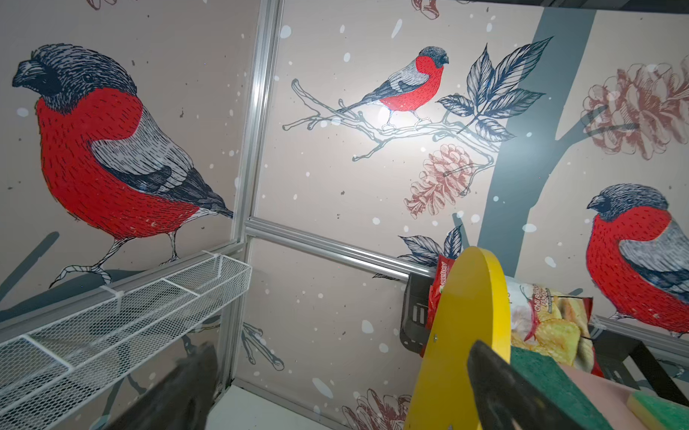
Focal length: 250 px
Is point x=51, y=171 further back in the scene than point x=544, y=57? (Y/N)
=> N.
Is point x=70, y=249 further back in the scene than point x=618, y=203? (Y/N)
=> N.
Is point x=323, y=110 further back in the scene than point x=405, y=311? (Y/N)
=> Y.
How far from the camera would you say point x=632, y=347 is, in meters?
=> Looks like 0.461 metres.
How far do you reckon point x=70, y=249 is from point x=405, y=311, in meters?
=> The distance is about 0.512 metres.
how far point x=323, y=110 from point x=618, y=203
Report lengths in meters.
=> Around 0.615 metres.
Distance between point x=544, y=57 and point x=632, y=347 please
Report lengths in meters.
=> They're about 0.521 metres apart.
